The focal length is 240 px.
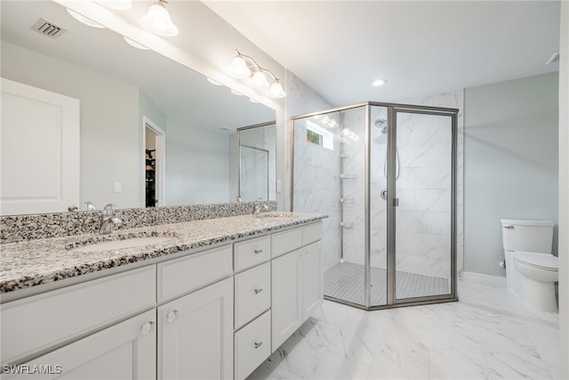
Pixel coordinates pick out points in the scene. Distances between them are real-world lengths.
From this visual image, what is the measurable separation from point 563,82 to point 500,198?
1.97m

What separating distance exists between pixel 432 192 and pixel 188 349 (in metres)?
2.88

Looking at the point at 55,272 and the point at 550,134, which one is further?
the point at 550,134

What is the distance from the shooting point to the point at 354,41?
2.03 m

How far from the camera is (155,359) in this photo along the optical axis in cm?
82

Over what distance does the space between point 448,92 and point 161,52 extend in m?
3.22

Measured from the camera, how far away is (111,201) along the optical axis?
117 cm

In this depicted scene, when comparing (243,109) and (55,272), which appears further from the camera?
(243,109)

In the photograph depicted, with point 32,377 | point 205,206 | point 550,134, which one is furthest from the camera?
point 550,134

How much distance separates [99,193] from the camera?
113 centimetres

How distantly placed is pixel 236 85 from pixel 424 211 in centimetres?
252

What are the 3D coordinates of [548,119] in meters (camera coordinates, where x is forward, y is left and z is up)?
(2.51, -2.76, 0.73)

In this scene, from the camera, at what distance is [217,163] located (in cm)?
178

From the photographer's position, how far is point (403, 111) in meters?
2.34

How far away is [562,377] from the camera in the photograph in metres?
1.19

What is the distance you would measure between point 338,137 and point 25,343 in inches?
119

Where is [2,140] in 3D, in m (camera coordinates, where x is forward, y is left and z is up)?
(0.86, 1.01, 0.18)

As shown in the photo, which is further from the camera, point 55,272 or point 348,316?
point 348,316

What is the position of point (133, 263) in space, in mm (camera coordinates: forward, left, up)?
(764, 478, -234)

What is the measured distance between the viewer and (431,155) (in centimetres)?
282

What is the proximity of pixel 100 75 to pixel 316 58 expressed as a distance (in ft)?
5.85

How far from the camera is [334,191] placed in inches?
123

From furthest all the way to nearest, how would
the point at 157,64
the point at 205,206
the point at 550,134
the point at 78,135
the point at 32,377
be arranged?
the point at 550,134 > the point at 205,206 > the point at 157,64 > the point at 78,135 > the point at 32,377
